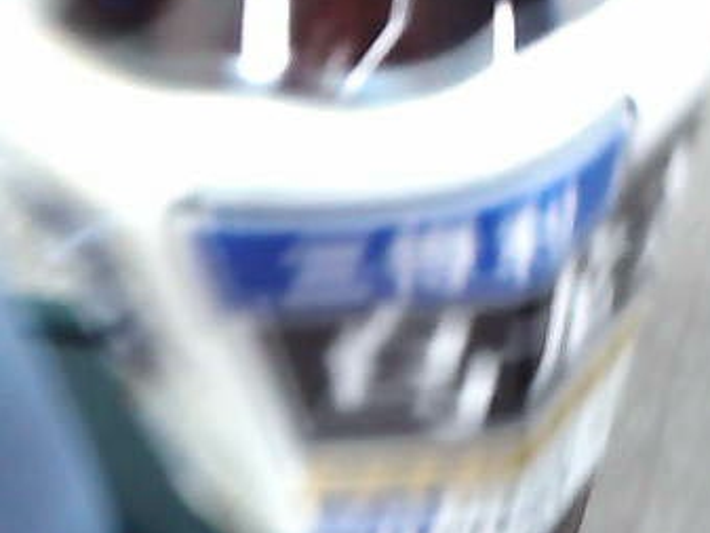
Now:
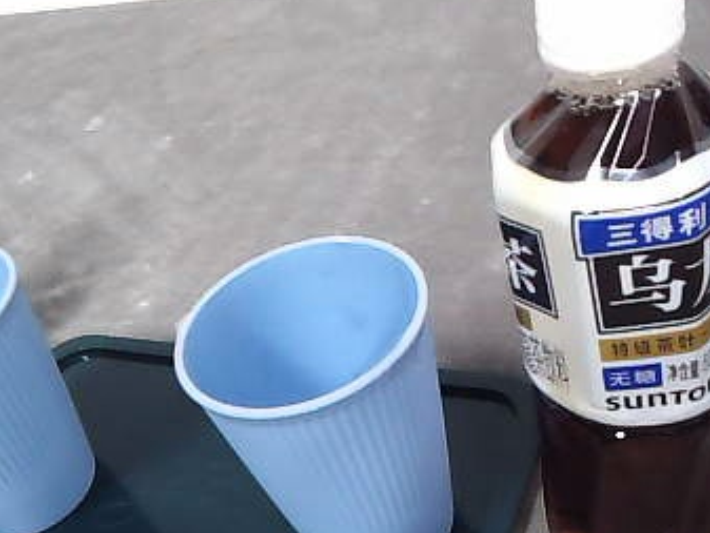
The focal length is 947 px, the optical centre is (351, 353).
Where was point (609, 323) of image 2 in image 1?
[310, 447]
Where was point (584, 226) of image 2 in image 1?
[214, 251]
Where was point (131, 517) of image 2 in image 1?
out of view
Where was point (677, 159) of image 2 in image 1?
[500, 39]
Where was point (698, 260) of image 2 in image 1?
[537, 326]
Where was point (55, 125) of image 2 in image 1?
out of view
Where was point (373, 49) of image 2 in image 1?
out of view
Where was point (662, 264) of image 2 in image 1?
[444, 342]
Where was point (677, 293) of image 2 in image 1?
[480, 397]
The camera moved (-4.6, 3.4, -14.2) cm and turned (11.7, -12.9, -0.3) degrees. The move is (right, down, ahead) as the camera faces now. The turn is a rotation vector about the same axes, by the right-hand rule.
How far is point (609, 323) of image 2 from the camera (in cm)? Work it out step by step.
Same point in image 1: (310, 447)
Lens distortion: small
Without the rotation = (310, 447) rotated by (-11.7, 12.9, 0.3) degrees = (528, 654)
Shift in y = 654 - 323 = 331 px
Pixels from centre = 654 - 353 = 301 px
Depth = (focal length * move down - pixels from centre * move ahead) / shift = (947 * 3.4 - 301 * (-14.2)) / 331 = (3219.8 - (-4274.2)) / 331 = 7494 / 331 = 22.6 cm
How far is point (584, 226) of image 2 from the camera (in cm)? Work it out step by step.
Same point in image 1: (214, 251)
Lens distortion: small
Without the rotation = (214, 251) rotated by (-11.7, 12.9, 0.3) degrees = (429, 446)
Shift in y = 446 - 226 = 220 px
Pixels from centre = 446 - 353 = 93 px
Depth = (focal length * move down - pixels from centre * move ahead) / shift = (947 * 3.4 - 93 * (-14.2)) / 220 = (3219.8 - (-1320.6)) / 220 = 4540.4 / 220 = 20.6 cm
